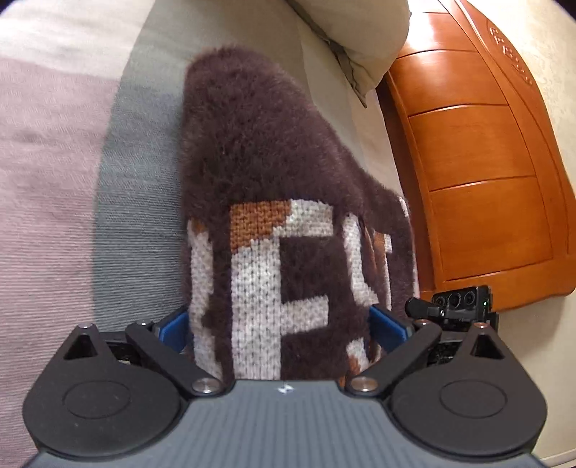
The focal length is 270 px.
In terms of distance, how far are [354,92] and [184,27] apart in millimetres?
488

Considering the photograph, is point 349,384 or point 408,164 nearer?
point 349,384

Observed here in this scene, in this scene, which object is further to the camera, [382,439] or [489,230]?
[489,230]

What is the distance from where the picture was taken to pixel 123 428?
0.122 ft

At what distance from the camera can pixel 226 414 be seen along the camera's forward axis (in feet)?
0.155

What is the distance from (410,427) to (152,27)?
26.1 cm

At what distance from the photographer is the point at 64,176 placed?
0.093 metres

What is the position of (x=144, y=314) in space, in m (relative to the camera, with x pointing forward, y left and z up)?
(0.118, 0.071, -0.037)

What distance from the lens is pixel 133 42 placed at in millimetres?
127

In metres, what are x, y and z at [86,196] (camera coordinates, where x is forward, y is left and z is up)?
(0.103, 0.096, 0.021)

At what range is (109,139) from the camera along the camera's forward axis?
11.5 cm

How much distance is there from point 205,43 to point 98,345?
24.3cm

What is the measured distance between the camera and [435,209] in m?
0.654

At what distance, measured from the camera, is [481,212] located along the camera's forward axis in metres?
0.586

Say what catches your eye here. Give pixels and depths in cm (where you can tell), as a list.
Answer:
- cream pillow (360, 28): 39.6 cm
- orange wooden headboard (478, 151): 60.0 cm
- fuzzy dark-brown knitted sweater (266, 172)

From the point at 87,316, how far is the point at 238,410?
0.297ft

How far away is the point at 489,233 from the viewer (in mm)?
568

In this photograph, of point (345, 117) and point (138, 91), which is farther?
point (345, 117)
